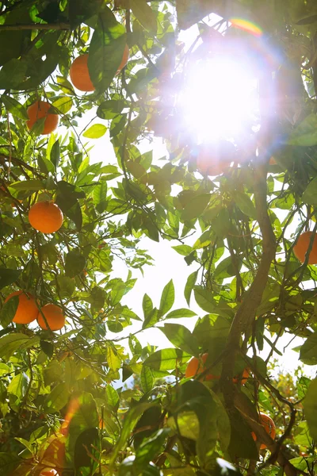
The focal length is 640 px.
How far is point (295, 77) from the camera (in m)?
0.950
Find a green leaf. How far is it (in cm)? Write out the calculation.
Position in the image: (106, 49)
Edge pixels: (100, 90), (109, 9)
Apparent size = sqrt((109 - 100)^2 + (90 - 9)^2) = 81 px
Actual size ≈ 11.0 cm
Distance from the camera = focal length * actual size / apparent size = 640 * 11.0 / 81 = 86.9 cm
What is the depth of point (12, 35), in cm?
94.3
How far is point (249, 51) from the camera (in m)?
0.991
